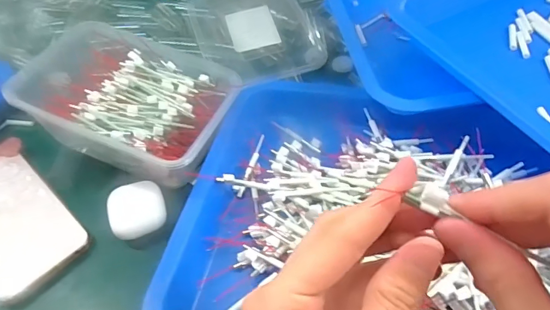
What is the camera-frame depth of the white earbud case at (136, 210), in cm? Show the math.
Edges: (106, 210), (166, 210)
Actual size across the line of sight ≈ 4.9 cm
Size in pixels = 166 − 106 = 60 px
Focal length ≈ 430 px
Distance = focal length × actual size / size in pixels = 430 × 4.9 / 60 = 35.1 cm
